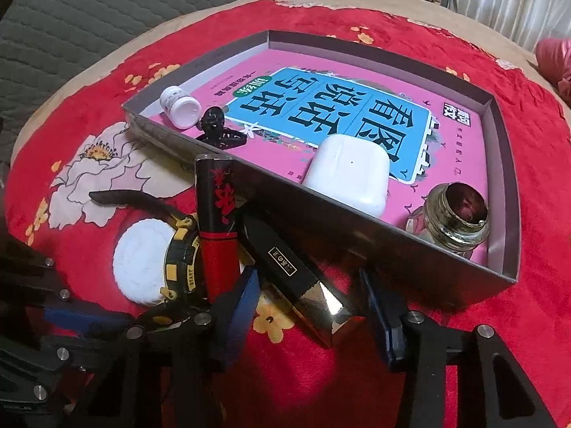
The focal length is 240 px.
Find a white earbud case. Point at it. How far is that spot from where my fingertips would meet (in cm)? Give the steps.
Where the fingertips would meet: at (313, 275), depth ≈ 12.9 cm
White earbud case: at (349, 176), depth ≈ 12.1 cm
Forward = object depth − fingertip depth = 12.1 − 12.9 = -0.8 cm
Right of the fingertips ≈ 1.8 cm
Down from the fingertips ≈ -5.2 cm
Total distance = √(forward² + right² + down²) = √((-0.8)² + 1.8² + (-5.2)²) = 5.6 cm
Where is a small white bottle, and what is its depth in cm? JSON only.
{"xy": [180, 106], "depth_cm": 15.6}
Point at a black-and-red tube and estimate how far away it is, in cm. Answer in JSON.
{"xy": [216, 229], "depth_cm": 9.8}
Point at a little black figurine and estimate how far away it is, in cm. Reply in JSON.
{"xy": [219, 129], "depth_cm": 15.0}
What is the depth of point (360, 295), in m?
0.109
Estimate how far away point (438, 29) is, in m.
0.406
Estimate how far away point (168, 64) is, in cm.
25.6
